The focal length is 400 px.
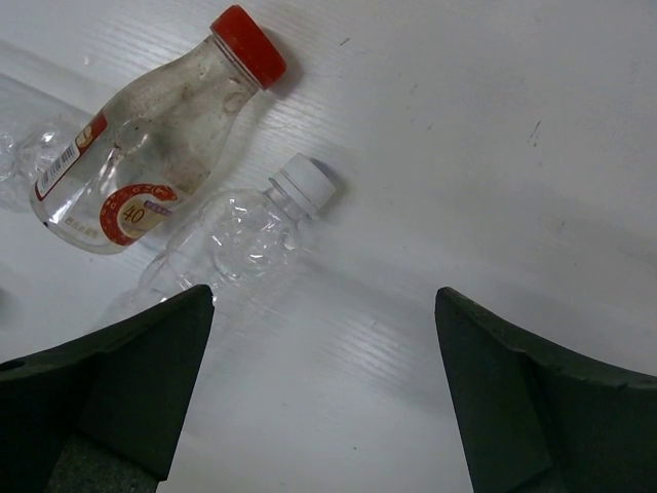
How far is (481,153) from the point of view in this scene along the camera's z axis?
0.743ft

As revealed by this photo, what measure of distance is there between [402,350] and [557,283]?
0.329ft

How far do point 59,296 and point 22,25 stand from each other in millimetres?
170

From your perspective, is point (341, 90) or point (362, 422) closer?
point (341, 90)

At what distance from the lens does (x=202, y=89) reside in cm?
20.2

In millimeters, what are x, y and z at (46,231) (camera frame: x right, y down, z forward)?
(-194, -8, 265)

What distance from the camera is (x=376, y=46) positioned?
0.728 ft

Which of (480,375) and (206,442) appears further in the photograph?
(206,442)

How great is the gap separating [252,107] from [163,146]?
0.057 metres

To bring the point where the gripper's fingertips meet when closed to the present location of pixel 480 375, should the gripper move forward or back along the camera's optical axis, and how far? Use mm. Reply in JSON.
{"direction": "back", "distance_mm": 48}

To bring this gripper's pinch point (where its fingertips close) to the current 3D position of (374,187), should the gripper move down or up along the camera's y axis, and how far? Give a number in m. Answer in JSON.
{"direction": "up", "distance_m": 0.052}

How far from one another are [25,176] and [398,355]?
268 mm

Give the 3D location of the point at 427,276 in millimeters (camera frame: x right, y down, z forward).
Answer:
(54, 20, 243)

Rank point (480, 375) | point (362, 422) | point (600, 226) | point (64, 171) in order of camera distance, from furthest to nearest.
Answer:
point (362, 422) > point (600, 226) > point (64, 171) > point (480, 375)

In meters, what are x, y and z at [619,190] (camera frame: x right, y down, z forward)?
(0.157, -0.030, 0.222)

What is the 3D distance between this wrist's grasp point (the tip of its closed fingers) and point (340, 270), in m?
0.099

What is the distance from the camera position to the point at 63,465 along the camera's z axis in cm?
7.1

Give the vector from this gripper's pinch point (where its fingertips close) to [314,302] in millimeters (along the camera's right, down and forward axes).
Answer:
(-9, 18, 105)

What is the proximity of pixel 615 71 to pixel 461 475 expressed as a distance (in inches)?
10.22

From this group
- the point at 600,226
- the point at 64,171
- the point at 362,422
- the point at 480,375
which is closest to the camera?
the point at 480,375

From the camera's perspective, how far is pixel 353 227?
24.2cm

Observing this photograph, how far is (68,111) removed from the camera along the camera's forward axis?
0.248m

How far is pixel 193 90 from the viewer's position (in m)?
0.201

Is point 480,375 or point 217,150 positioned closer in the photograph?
point 480,375

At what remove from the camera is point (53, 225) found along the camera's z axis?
20.5cm

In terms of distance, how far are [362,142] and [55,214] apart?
0.167 metres

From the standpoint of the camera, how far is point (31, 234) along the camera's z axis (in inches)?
10.50
